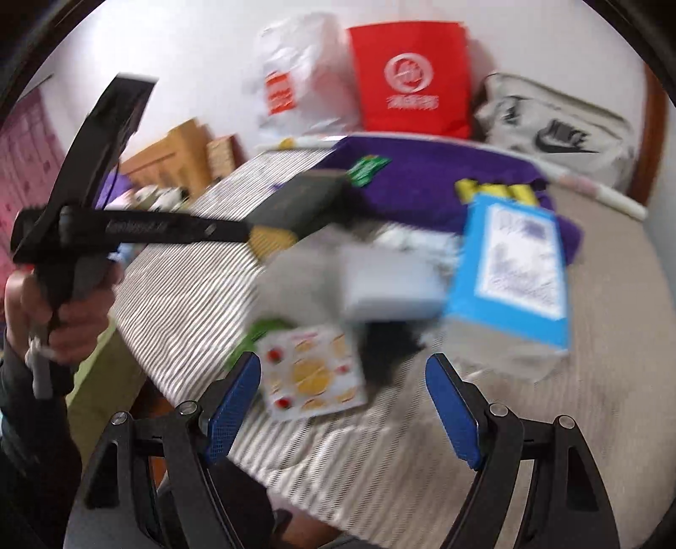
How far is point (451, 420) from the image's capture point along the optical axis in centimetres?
8.0

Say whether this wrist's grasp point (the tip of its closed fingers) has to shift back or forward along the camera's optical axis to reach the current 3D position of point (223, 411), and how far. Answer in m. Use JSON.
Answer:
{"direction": "back", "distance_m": 0.058}

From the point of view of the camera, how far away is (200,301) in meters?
0.276

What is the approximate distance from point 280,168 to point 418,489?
21.65 inches

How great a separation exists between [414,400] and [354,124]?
0.563 metres

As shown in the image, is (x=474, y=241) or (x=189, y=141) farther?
(x=189, y=141)

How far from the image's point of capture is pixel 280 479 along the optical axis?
0.481 feet

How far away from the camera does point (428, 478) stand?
13.3 centimetres

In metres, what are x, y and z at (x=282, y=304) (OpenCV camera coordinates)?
(-0.045, 0.012, 0.190)

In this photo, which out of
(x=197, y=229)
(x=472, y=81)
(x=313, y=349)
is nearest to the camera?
(x=197, y=229)

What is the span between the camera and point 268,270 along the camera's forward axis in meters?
0.197

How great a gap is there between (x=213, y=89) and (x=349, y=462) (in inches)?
42.28

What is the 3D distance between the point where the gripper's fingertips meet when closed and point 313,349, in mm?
50

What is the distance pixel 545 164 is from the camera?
312mm

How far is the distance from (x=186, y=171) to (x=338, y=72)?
0.783 meters

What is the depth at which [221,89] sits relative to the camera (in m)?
0.635

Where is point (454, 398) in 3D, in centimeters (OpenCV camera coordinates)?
(3.9, 3.9, 8.0)

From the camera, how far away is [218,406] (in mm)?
72

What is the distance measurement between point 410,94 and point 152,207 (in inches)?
50.09

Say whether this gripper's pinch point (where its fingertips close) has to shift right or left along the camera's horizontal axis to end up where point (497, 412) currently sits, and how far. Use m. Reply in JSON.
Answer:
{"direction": "right", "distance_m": 0.050}

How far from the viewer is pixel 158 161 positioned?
951 mm

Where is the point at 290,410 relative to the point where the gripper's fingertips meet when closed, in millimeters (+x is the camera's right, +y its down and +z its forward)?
(-38, 47, 32)

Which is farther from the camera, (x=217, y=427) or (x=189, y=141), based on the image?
(x=189, y=141)

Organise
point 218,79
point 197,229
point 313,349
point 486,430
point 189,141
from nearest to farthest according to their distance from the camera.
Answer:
1. point 486,430
2. point 197,229
3. point 313,349
4. point 218,79
5. point 189,141

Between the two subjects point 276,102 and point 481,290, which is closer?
point 481,290

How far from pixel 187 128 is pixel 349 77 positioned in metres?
0.686

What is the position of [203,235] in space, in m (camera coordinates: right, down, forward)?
(-0.092, -0.034, 0.151)
